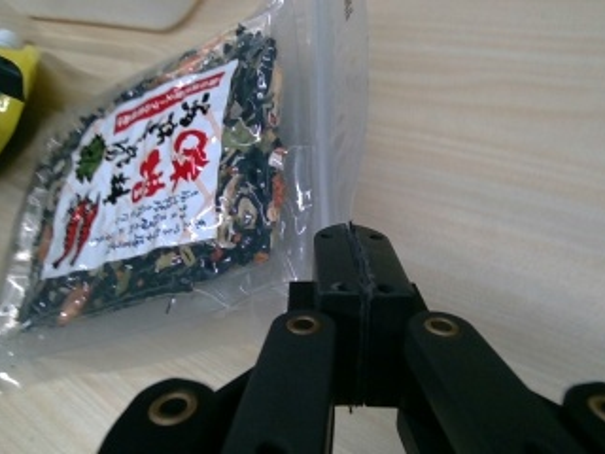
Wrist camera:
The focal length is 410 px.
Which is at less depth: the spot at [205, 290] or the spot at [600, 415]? spot at [600, 415]
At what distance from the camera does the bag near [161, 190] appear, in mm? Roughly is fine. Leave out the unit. 206
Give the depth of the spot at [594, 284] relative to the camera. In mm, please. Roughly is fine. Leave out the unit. 149
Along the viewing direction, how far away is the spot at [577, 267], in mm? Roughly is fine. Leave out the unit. 153
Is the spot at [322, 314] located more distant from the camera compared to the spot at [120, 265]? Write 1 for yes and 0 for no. 0
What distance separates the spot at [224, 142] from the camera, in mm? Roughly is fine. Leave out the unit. 193
